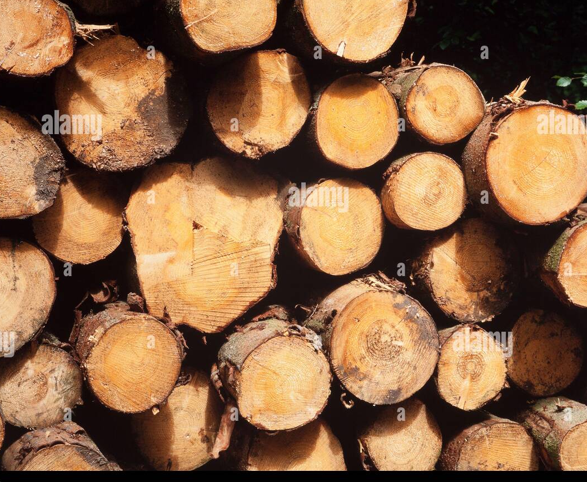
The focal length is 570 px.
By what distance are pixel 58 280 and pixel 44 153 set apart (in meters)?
0.67

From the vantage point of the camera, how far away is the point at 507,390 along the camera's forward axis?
293cm

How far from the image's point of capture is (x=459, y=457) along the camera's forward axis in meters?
2.64

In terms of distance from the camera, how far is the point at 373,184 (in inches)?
110

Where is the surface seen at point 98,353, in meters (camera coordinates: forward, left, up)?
(2.27, 0.76, -0.44)

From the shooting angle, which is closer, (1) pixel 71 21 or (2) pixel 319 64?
(1) pixel 71 21

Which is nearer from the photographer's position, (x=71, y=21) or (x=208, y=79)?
(x=71, y=21)

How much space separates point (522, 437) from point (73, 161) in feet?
7.94

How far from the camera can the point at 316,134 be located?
8.03 ft

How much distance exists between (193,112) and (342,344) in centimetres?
124

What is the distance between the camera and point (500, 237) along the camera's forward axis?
8.86ft

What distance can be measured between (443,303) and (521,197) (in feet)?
1.95

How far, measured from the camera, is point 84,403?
2552 mm

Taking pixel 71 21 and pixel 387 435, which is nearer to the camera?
pixel 71 21

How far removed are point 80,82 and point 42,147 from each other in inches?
12.1

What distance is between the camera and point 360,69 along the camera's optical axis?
254 centimetres

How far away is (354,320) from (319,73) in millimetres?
1155

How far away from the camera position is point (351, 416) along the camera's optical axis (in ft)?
9.17

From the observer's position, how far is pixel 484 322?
2727 mm

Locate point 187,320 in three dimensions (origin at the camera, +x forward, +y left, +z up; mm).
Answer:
(2471, 453, -339)

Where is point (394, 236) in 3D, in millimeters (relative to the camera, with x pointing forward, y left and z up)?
(2842, -511, 21)
